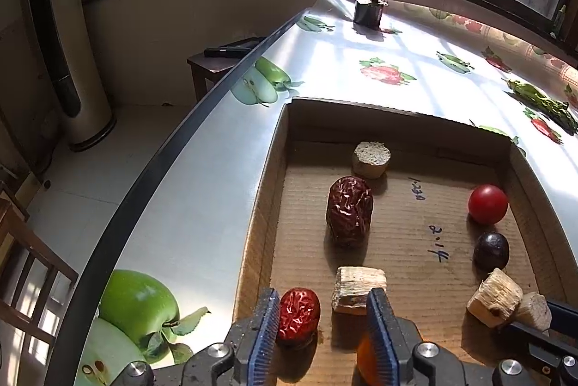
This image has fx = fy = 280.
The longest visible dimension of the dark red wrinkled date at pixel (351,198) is 4cm.
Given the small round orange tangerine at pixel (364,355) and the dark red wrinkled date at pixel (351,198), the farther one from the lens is the dark red wrinkled date.
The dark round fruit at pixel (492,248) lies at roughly 15cm from the camera.
